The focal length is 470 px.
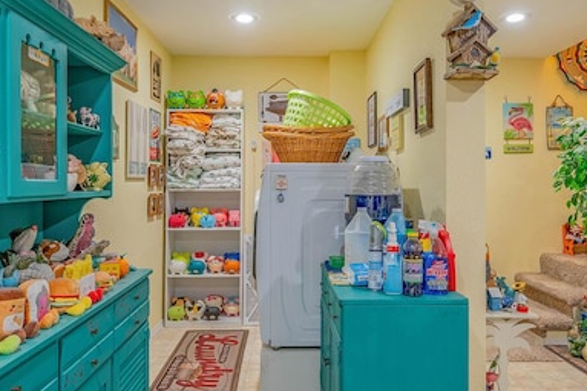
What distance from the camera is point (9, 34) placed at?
137cm

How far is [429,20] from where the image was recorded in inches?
98.3

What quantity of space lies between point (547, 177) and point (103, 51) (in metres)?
4.38

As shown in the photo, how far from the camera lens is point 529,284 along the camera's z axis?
445 cm

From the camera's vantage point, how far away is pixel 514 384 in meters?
3.21

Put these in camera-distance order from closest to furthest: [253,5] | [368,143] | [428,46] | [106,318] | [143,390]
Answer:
[106,318] < [143,390] < [428,46] < [253,5] < [368,143]

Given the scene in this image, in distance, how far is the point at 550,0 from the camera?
130 inches

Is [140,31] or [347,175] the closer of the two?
[347,175]

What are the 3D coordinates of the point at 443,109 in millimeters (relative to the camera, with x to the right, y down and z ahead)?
(713, -407, 2270)

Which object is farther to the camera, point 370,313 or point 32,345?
point 370,313

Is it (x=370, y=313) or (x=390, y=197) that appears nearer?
(x=370, y=313)

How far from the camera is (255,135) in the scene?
15.8 ft

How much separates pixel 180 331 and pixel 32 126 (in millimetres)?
3202

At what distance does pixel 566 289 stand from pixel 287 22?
10.7ft

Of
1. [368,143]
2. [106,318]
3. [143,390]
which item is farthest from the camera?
[368,143]

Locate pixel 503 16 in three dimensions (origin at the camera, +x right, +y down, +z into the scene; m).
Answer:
(1.57, -1.34, 3.59)

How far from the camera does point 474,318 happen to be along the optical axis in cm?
228

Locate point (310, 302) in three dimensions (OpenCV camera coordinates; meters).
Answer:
(0.10, 0.63, 2.78)

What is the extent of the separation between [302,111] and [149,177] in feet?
5.68

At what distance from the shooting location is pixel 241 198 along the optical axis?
453 cm

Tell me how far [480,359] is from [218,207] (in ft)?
9.82

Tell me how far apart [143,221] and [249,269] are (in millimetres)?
1172

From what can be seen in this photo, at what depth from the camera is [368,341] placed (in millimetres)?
1891
